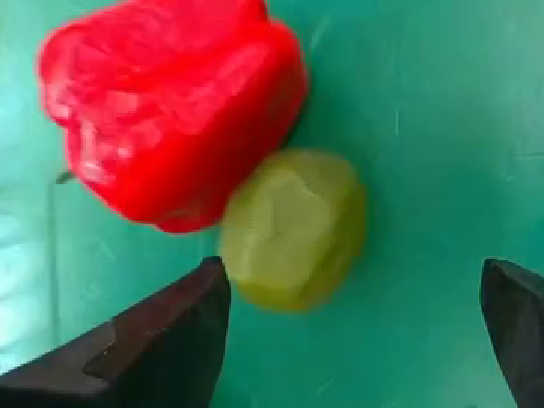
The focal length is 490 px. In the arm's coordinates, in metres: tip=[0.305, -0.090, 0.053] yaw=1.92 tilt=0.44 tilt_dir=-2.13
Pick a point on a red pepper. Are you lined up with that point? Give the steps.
Red pepper: at (174, 71)
Where the gripper would land: (392, 248)
Error right in the image ≈ -0.050 m
Error up in the image ≈ 0.051 m
Image right, in the arm's axes = (cos(yaw), sin(yaw)) = (cos(1.92), sin(1.92)) = (-0.342, 0.940)
Image up, in the arm's axes = (-sin(yaw), cos(yaw)) = (-0.940, -0.342)
Move = error right · image right + error up · image up = -0.050 · (-0.342, 0.940) + 0.051 · (-0.940, -0.342) = (-0.031, -0.064) m
New position = tip + move = (0.305, -0.090) + (-0.031, -0.064) = (0.274, -0.154) m
Distance to move = √((-0.031)² + (-0.064)²) = 0.071 m
Lined up (within 0.02 m)? 0.071 ≥ 0.02, so no
